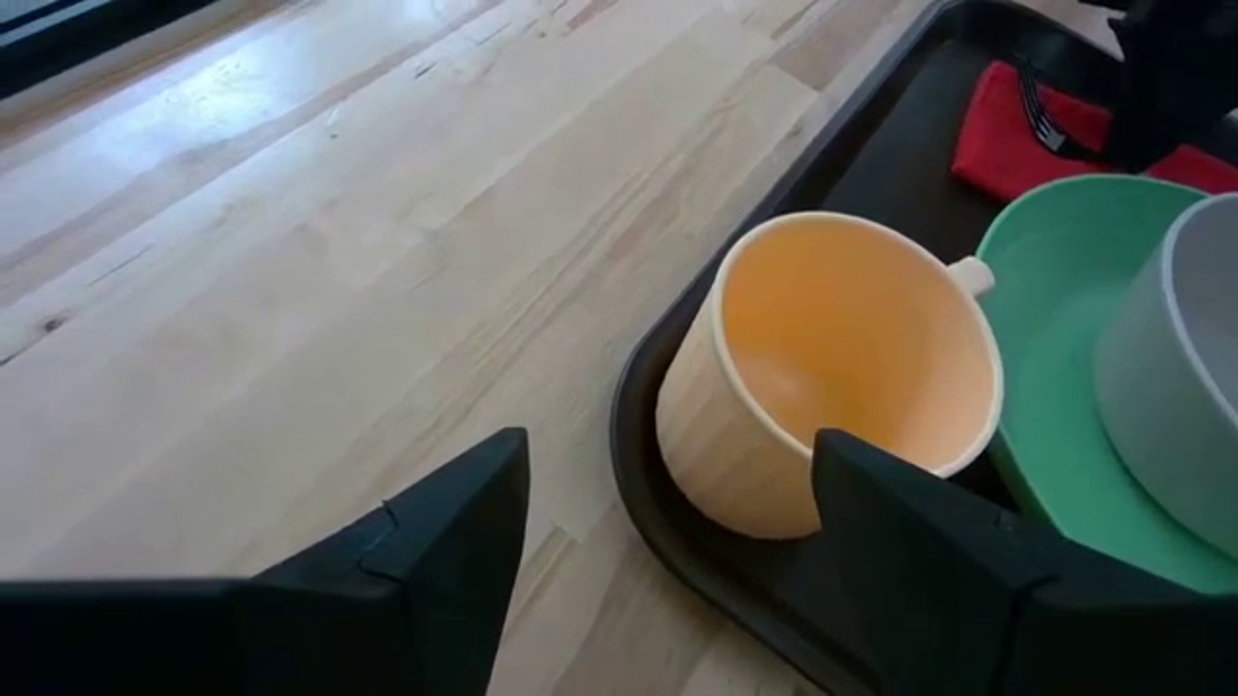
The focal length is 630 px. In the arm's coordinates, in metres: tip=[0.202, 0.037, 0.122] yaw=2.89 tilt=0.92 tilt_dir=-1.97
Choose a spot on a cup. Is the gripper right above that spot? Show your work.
Cup: pixel (840, 341)
Going straight down, the gripper lands at: (583, 602)
Gap right in the picture: about 0.086 m
Gap up in the picture: about 0.084 m
Picture right, in the arm's axes = (cos(yaw), sin(yaw)) = (cos(2.89), sin(2.89)) = (-0.969, 0.249)
Picture up, in the arm's axes = (-sin(yaw), cos(yaw)) = (-0.249, -0.969)
Move = gap right * picture right + gap up * picture up = 0.086 * (-0.969, 0.249) + 0.084 * (-0.249, -0.969) = (-0.104, -0.060) m
Goal = tip + move = (0.202, 0.037) + (-0.104, -0.060) = (0.098, -0.023) m
Distance to move = sqrt((-0.104)^2 + (-0.060)^2) = 0.120 m
Lined up (within 0.02 m)? 0.120 >= 0.02, so no
